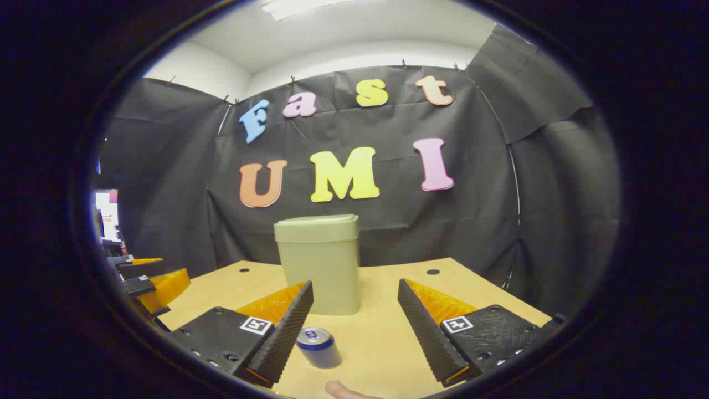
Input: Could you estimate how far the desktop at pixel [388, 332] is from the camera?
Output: 31.0 cm
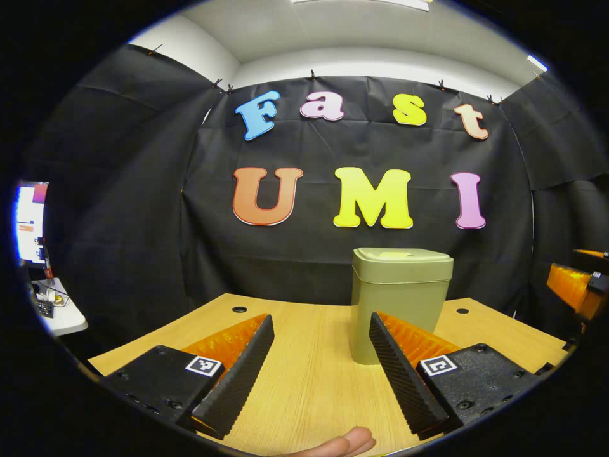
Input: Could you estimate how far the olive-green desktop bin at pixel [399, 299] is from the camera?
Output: 30.1 cm
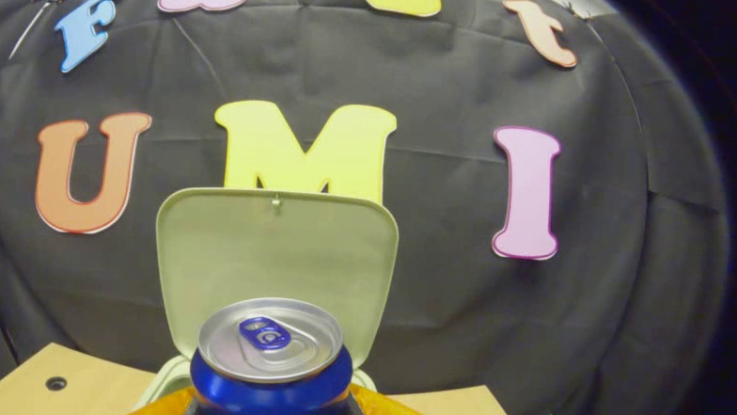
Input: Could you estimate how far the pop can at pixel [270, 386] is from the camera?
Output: 7.8 cm
